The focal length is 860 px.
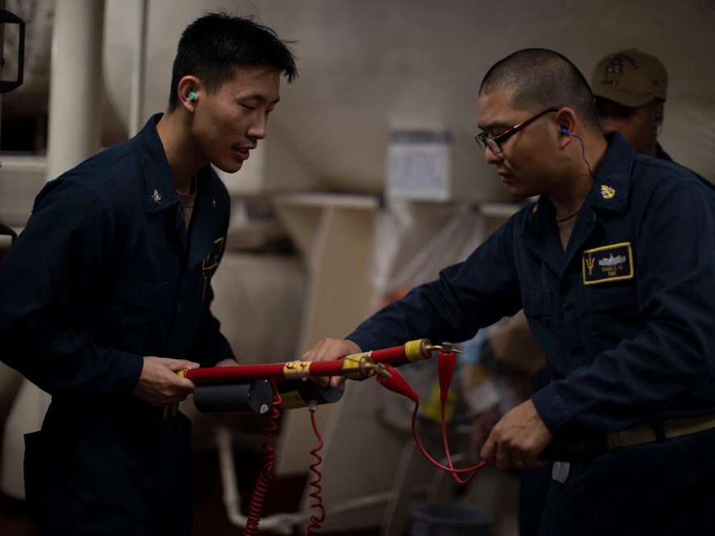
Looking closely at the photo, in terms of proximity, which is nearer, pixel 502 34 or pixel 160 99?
pixel 502 34

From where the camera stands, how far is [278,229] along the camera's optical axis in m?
5.63

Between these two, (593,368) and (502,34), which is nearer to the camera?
(593,368)

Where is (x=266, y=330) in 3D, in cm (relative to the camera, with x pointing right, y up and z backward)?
(-52, -36, -490)

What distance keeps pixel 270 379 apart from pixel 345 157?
9.37ft

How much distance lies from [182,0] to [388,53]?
98 centimetres

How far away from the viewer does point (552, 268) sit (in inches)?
68.0

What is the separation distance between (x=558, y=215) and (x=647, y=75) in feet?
2.82

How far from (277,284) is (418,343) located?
356 cm

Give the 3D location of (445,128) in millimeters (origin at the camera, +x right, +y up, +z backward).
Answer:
(383, 603, -3732)

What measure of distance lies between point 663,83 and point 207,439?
127 inches

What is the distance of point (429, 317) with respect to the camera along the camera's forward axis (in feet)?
6.46

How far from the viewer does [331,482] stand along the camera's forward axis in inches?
154

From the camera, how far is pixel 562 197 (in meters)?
1.75

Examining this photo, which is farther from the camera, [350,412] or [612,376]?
[350,412]

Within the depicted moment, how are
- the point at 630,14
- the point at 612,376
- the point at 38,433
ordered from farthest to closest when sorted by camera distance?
1. the point at 630,14
2. the point at 38,433
3. the point at 612,376

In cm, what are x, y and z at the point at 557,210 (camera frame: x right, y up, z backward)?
(42, 12, -180)

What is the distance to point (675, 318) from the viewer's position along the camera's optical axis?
4.58ft

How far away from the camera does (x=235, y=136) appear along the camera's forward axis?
173cm

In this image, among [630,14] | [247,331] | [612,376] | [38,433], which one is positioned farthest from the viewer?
[247,331]

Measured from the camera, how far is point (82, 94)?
2.71m

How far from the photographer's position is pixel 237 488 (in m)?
4.52

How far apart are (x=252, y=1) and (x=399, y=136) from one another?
896mm
